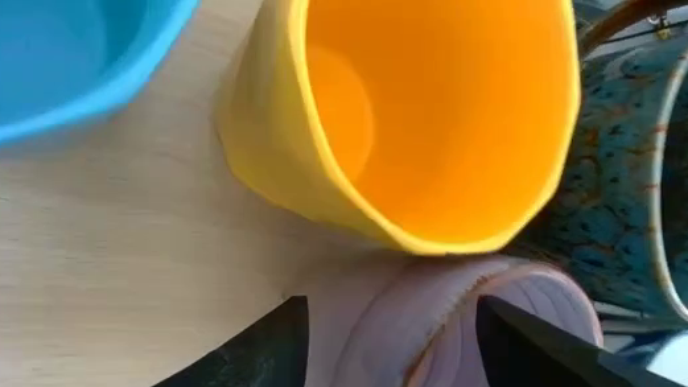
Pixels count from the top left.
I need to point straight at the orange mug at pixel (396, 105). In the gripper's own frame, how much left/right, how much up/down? right 0.5 cm, then up 4.5 cm
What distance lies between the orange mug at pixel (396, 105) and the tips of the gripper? 9.6 cm
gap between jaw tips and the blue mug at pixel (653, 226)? 8.0 cm
